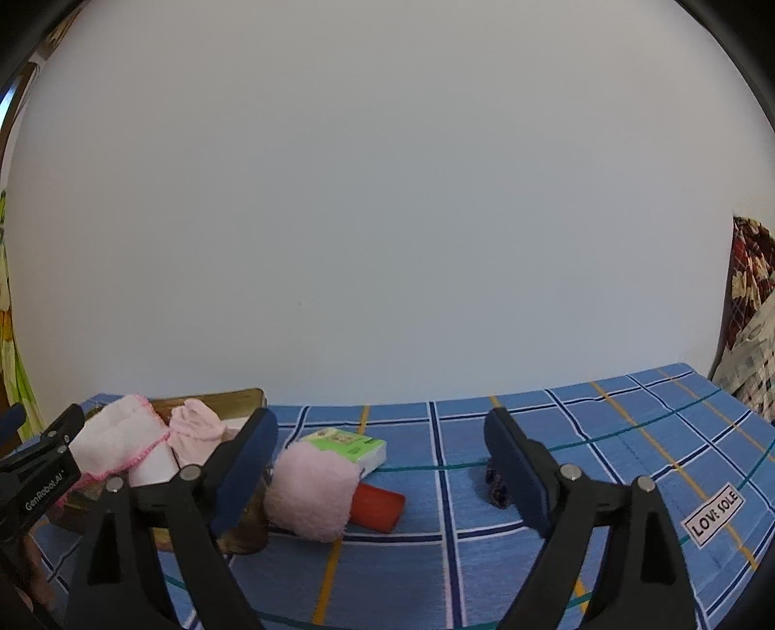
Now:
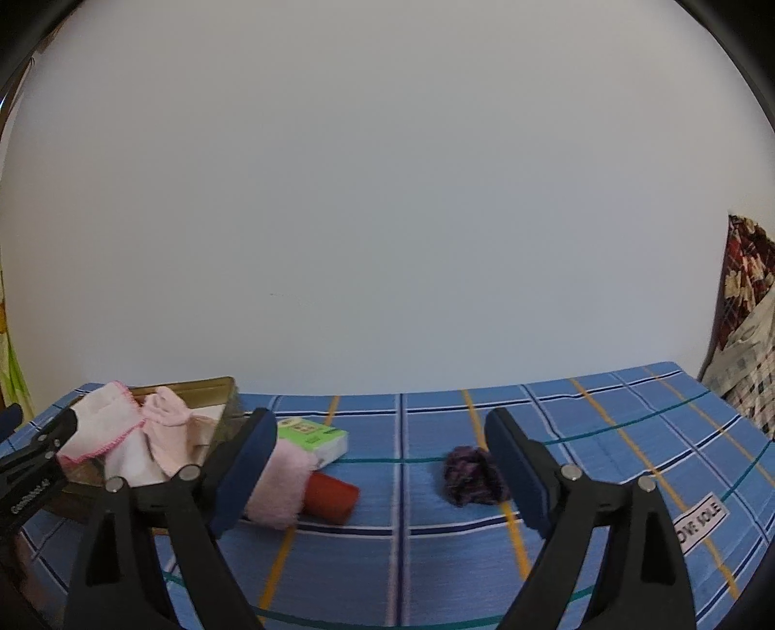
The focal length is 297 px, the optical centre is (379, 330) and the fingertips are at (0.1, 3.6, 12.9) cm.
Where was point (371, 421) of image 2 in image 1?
[405, 429]
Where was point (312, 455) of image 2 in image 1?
[356, 466]
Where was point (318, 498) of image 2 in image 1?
[365, 509]
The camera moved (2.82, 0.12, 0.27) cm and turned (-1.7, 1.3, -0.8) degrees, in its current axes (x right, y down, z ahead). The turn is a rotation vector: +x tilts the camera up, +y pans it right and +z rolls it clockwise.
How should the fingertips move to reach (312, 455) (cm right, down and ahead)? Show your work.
Match in image 1: (356, 466)
Lens distortion: too large to triangulate
Depth ~ 19.9 cm
Right of the camera ~ -4.9 cm
Down from the camera ~ 9.2 cm
Offset = (right, down, depth) - fingertips = (-4.9, 9.2, 19.9) - (0.1, 3.6, 12.9) = (-5.0, 5.6, 7.0) cm
Is that point where the fingertips would close? no
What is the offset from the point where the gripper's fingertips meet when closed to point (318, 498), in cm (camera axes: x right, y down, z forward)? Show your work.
Match in image 1: (365, 509)
Lens distortion: too large to triangulate
Depth ~ 18.4 cm
Right of the camera ~ -4.4 cm
Down from the camera ~ 12.0 cm
Offset = (right, down, depth) - fingertips = (-4.4, 12.0, 18.4) - (0.1, 3.6, 12.9) = (-4.5, 8.4, 5.5) cm
Is that point where the fingertips would close? no
